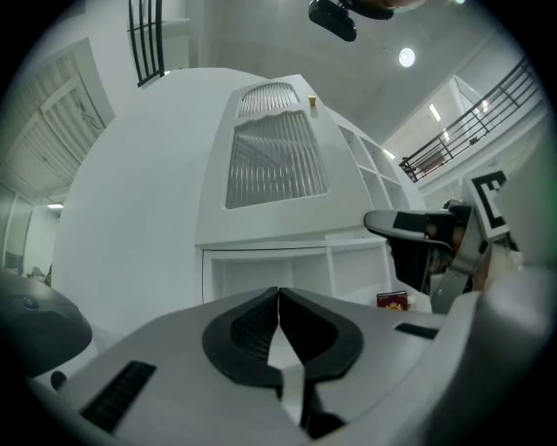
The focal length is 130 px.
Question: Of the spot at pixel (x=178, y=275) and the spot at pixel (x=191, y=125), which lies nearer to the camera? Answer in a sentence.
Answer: The closer one is the spot at pixel (x=178, y=275).

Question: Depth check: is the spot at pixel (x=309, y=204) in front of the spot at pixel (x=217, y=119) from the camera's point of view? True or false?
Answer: True.

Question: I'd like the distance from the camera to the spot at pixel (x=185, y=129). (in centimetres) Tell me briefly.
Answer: 59.2 centimetres from the camera.

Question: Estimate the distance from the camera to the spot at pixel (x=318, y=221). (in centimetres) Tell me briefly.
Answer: Roughly 18.1 centimetres.

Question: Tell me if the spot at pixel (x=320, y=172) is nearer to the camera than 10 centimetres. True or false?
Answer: False.

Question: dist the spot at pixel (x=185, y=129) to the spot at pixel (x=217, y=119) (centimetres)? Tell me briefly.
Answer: Around 21.3 centimetres, point to point.

